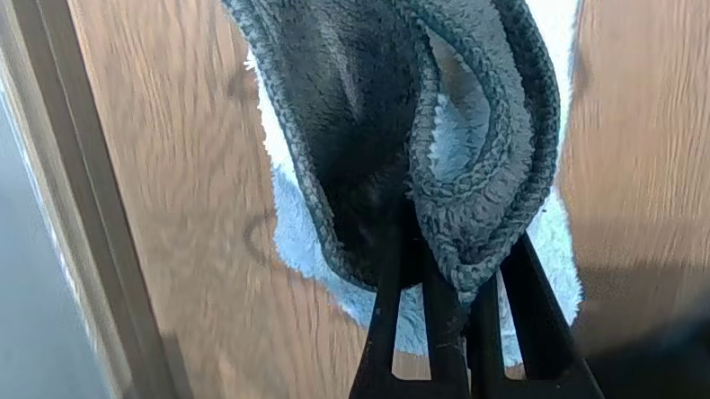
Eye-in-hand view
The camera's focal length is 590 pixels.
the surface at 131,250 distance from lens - 0.539 meters
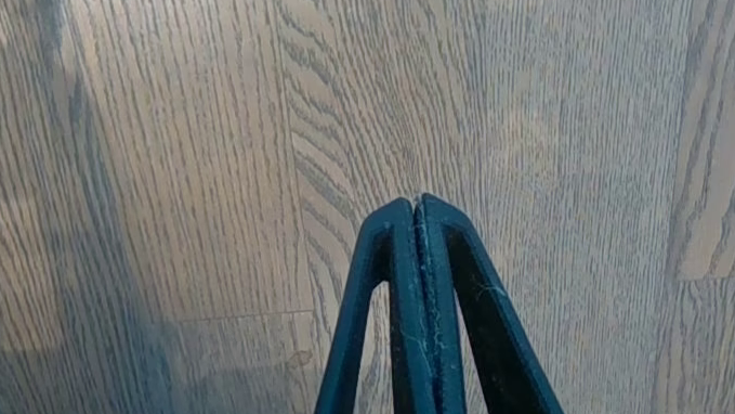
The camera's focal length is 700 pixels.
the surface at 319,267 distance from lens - 0.485 meters
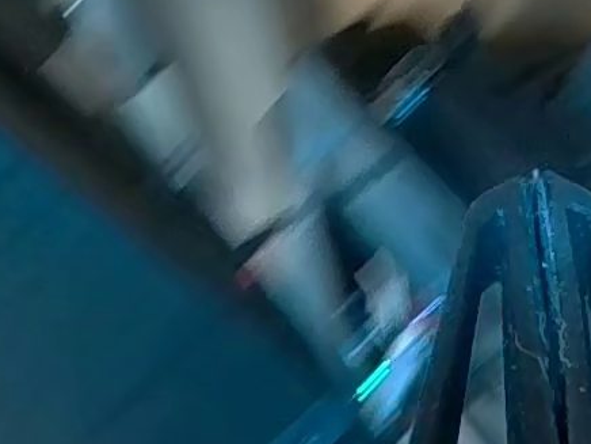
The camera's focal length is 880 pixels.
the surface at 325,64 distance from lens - 0.488 meters
